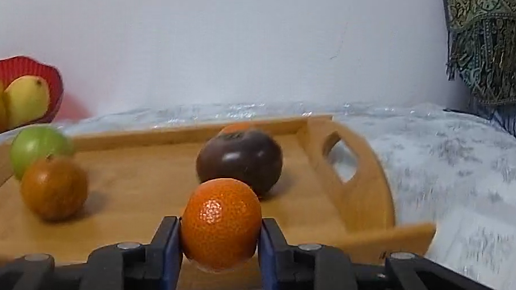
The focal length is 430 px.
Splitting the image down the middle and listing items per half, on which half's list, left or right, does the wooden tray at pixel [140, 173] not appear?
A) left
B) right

B

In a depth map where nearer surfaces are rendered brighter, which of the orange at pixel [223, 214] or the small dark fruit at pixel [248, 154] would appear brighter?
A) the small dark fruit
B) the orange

B

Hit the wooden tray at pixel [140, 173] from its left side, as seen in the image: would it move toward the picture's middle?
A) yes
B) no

A

